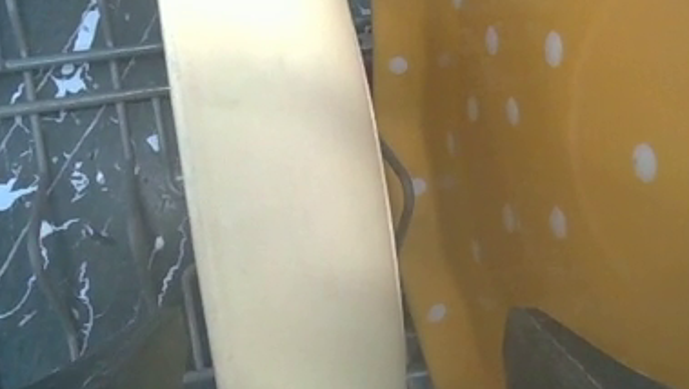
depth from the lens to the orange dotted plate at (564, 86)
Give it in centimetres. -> Estimated at 18.0 cm.
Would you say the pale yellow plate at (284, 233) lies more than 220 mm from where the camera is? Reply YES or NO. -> NO.
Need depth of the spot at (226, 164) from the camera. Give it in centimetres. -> 10.5 cm or so.
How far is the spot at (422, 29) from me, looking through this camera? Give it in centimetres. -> Close to 26.5 cm.
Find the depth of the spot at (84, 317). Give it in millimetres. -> Looks like 277 mm.
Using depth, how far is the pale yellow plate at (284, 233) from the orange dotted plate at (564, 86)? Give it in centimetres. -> Close to 9.7 cm.
